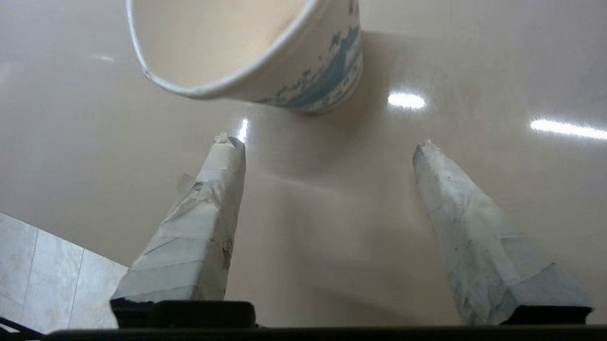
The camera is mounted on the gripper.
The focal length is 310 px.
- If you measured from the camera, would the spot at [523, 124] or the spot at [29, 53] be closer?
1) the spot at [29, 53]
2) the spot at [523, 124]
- 2
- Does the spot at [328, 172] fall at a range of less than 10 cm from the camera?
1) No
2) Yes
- 1
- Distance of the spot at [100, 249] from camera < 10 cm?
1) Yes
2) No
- 2
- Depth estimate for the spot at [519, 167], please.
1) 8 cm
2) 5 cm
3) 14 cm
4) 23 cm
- 3
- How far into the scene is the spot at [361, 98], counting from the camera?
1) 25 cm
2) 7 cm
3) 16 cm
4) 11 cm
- 3
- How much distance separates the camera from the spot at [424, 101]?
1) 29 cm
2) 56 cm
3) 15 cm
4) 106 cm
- 3
